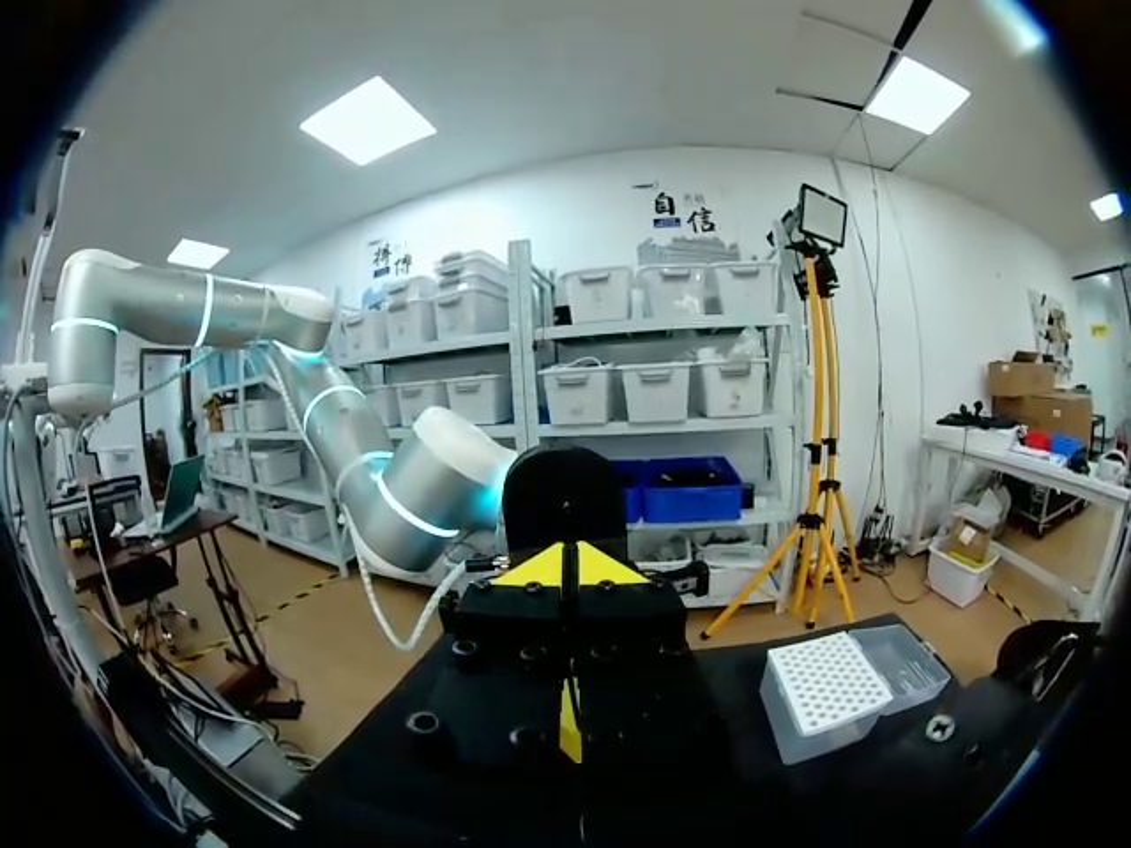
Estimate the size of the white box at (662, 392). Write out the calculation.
Real span ≈ 24.1 cm
Endpoints: (626, 392), (688, 392)
Span in pixels = 688 - 626 = 62 px
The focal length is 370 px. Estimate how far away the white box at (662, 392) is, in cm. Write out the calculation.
Depth = focal length · real span / span in pixels = 370 · 24.1 / 62 = 143.8 cm
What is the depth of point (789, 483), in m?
1.676
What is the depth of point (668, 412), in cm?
142.6
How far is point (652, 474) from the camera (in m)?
1.860
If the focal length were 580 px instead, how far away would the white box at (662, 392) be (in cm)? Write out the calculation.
Depth = focal length · real span / span in pixels = 580 · 24.1 / 62 = 225.5 cm
